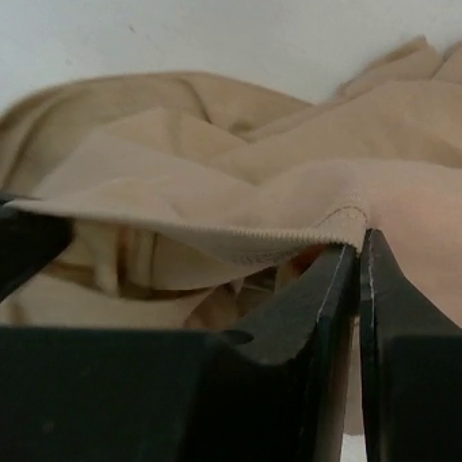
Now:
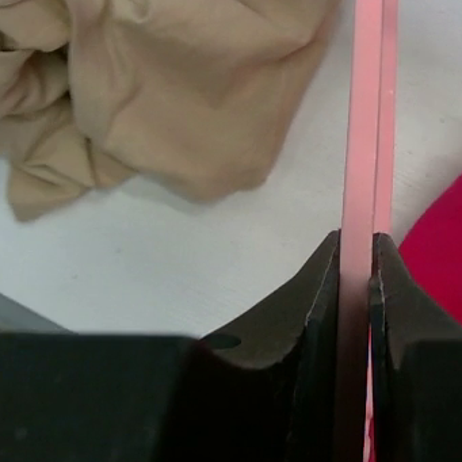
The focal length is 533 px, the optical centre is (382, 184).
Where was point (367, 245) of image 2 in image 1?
moved
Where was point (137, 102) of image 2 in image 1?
hidden
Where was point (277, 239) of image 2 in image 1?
out of view
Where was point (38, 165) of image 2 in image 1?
hidden
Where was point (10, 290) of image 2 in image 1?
out of view
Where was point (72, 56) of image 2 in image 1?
hidden
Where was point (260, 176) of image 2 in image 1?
out of view
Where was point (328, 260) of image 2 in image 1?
on the gripper
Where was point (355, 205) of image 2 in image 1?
moved
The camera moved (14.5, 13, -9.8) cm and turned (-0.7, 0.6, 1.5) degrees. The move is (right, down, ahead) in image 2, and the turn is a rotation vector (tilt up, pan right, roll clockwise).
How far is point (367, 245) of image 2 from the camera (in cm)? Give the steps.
Same point in image 1: it moved, so can't triangulate
Depth by eye ≈ 11.2 cm
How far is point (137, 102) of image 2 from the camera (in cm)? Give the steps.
Same point in image 1: hidden, so can't triangulate
Depth by eye ≈ 36.0 cm
